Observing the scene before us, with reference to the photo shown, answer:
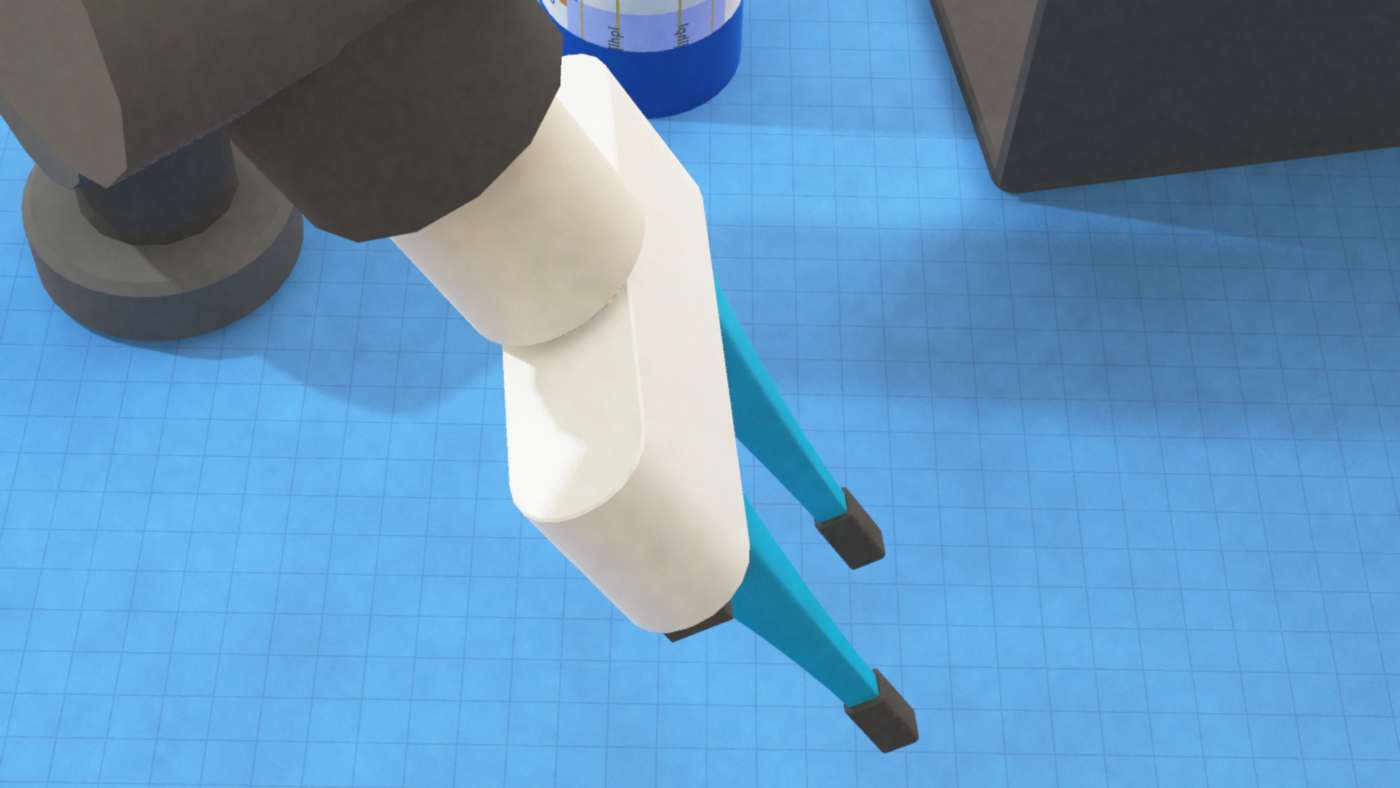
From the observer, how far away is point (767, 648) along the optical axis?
2.805 ft

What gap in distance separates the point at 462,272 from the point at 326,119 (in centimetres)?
5.7

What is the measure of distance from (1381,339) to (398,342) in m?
0.393

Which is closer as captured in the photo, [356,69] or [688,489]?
[356,69]

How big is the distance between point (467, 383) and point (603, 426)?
0.457 metres

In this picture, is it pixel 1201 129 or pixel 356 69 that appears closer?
pixel 356 69

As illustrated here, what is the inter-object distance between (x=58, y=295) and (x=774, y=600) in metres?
0.482

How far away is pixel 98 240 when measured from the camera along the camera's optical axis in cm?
92.0

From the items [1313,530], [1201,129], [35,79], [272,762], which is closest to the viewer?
[35,79]

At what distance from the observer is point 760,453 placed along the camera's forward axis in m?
0.601

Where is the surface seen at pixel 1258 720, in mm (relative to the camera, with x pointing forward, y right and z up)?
(841, 199, -116)

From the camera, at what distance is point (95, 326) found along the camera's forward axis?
930 millimetres

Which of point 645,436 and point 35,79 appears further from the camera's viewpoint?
point 645,436

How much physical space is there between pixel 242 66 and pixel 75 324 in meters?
0.565

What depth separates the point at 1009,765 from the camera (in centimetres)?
82.8

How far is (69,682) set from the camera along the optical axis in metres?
0.840

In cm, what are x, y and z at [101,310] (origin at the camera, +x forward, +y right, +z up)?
(91.9, -23.3, 3.2)

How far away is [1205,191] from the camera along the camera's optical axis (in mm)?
996

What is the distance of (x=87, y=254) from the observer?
0.916 metres

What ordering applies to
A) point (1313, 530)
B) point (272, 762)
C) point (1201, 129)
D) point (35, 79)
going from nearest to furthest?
point (35, 79) → point (272, 762) → point (1313, 530) → point (1201, 129)

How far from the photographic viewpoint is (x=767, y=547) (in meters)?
0.532

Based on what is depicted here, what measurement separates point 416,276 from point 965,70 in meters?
0.255

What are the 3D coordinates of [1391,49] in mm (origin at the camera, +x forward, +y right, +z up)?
(950, 278, 138)
